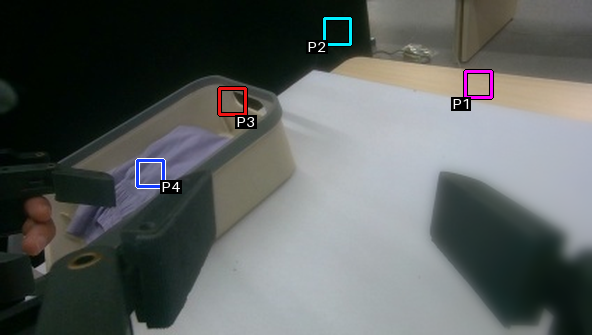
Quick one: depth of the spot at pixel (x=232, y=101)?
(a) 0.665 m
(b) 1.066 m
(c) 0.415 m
c
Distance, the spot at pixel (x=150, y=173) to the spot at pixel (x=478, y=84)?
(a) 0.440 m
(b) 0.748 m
a
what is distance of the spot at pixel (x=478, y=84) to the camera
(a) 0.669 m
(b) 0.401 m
b
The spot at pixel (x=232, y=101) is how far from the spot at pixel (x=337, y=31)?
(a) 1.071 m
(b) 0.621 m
a
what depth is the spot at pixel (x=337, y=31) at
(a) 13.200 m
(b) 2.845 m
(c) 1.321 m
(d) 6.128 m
c
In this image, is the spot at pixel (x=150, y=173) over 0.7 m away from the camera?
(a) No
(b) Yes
a
